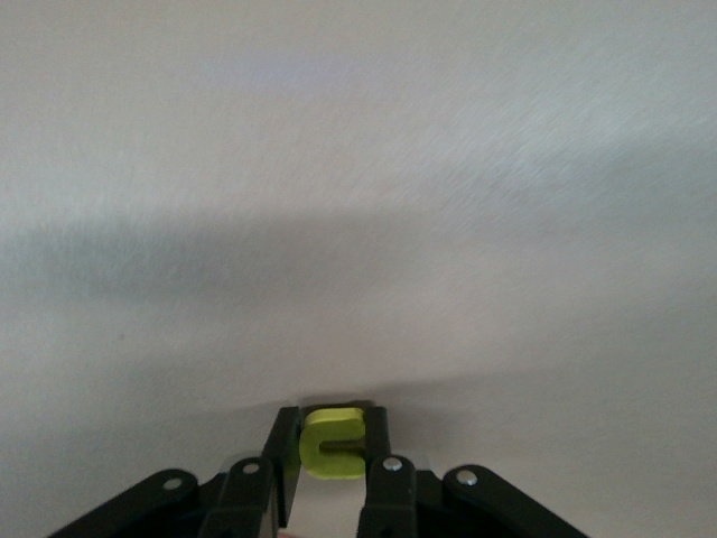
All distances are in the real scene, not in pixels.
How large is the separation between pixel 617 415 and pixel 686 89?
12.0cm

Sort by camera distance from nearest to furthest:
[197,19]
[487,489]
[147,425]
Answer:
[487,489] → [197,19] → [147,425]

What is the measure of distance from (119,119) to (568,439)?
8.02 inches

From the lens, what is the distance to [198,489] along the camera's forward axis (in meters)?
0.112

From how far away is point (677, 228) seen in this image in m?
0.155

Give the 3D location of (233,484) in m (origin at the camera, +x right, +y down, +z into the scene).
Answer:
(-0.032, 0.054, 0.109)

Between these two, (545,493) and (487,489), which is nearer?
(487,489)

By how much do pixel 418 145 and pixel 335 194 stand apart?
0.111 ft

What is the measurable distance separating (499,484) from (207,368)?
10.9 cm

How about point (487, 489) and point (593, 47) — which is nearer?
point (487, 489)

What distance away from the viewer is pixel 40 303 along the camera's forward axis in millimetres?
160

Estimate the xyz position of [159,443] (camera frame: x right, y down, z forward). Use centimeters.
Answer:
(-7.8, 6.7, 16.7)

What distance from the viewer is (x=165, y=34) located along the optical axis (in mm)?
147

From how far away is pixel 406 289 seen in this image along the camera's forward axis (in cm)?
15.8

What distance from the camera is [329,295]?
0.521 ft

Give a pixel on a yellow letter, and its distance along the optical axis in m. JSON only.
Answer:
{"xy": [335, 437], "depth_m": 0.151}

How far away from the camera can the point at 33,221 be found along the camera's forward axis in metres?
0.156

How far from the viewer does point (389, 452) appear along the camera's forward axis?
0.413 ft
